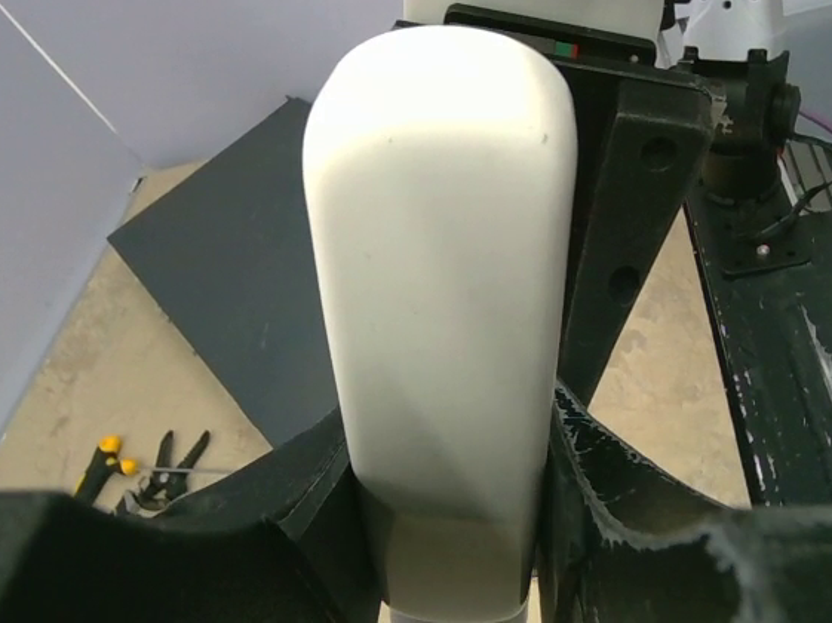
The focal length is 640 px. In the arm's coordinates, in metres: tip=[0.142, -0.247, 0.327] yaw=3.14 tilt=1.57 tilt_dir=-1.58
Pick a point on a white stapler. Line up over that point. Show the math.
White stapler: pixel (441, 208)
Spot straight below the gripper: below the picture
Error right in the picture ≈ 0.025 m
Error up in the picture ≈ -0.030 m (as if seen from straight overhead; perspective puts the point's pixel above the landing spot)
Picture right, in the arm's axes = (cos(yaw), sin(yaw)) = (cos(3.14), sin(3.14)) = (-1.000, 0.002)
Picture up, in the arm's axes = (-sin(yaw), cos(yaw)) = (-0.002, -1.000)
Move = error right × picture right + error up × picture up = 0.025 × (-1.000, 0.002) + (-0.030) × (-0.002, -1.000) = (-0.025, 0.030) m
Target = tip + move = (0.142, -0.247) + (-0.025, 0.030) = (0.117, -0.217) m
Length of the move = √((-0.025)² + 0.030²) = 0.039 m
Lined up before moving (within 0.02 m)? 0.039 ≥ 0.02, so no
